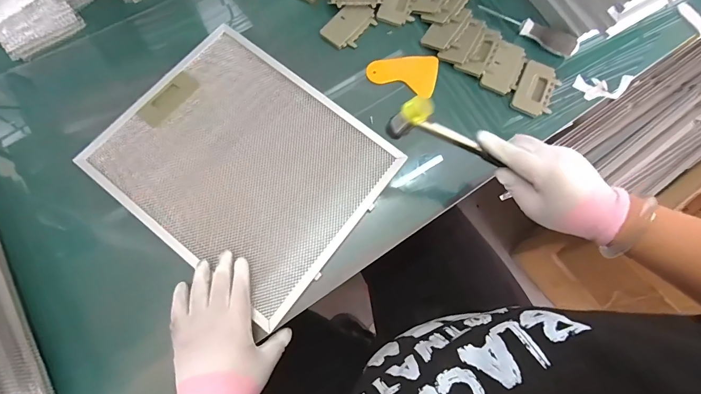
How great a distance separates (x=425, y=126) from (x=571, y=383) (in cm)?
25.1

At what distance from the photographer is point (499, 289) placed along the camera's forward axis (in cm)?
59.3

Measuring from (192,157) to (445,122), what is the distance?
0.60m

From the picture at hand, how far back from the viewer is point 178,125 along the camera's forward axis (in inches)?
19.13

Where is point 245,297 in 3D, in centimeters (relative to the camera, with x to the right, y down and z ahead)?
(-12.0, 11.3, 41.5)

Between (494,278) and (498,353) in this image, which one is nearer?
(498,353)

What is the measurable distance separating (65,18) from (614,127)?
98.5cm

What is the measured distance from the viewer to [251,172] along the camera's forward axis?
1.570 ft

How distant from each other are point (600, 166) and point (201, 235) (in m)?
0.78

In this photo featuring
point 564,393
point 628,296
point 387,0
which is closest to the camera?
point 564,393

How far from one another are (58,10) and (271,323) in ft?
1.72

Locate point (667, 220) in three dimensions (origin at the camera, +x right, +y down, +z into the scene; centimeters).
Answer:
(31.5, 2.3, 36.2)

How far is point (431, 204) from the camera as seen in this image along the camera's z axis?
0.60m

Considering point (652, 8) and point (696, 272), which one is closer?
point (696, 272)

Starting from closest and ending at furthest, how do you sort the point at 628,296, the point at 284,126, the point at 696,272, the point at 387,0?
the point at 696,272
the point at 284,126
the point at 387,0
the point at 628,296

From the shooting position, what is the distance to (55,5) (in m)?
0.50

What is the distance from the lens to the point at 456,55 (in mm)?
527

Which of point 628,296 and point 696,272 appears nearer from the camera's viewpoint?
point 696,272

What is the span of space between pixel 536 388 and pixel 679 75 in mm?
807

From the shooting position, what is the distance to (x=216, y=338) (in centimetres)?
39.0

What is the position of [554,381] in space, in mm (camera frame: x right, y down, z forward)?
(131, 118, 236)

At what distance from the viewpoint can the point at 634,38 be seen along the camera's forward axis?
2.030ft

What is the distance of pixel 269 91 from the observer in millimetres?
506
